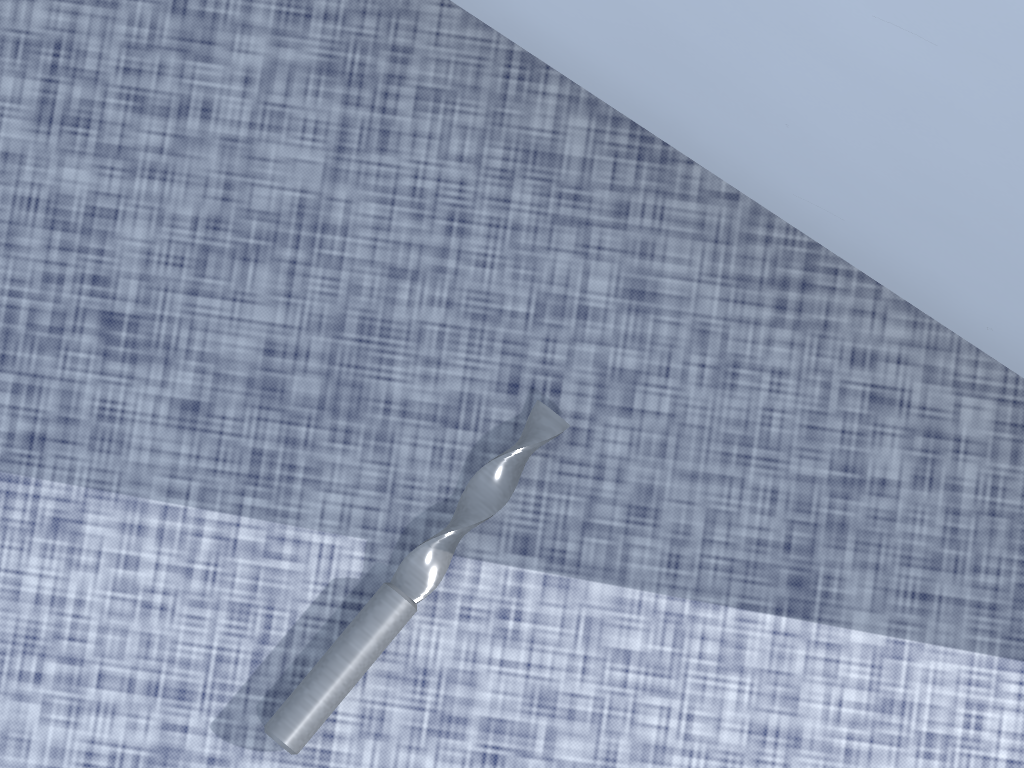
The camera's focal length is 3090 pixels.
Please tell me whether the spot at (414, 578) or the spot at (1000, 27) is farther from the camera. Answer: spot at (414, 578)
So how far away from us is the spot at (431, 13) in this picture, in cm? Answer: 66.7
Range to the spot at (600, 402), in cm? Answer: 65.4
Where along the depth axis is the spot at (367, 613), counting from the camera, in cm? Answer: 63.9
